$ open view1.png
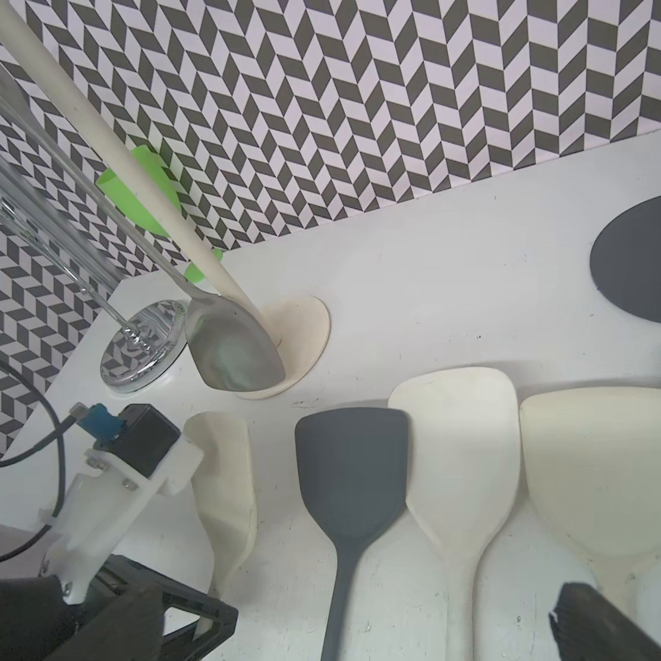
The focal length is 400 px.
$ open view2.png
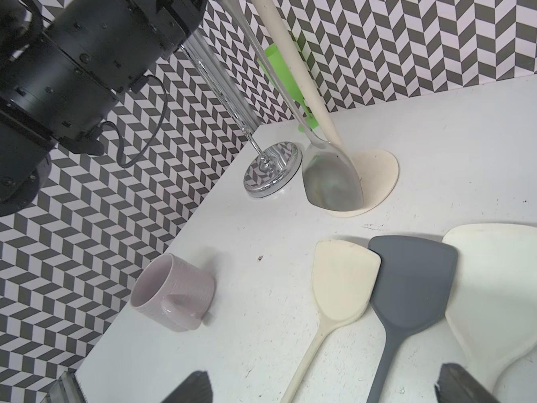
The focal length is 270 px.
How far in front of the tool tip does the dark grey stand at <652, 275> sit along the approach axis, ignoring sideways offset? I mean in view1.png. 24.3cm.
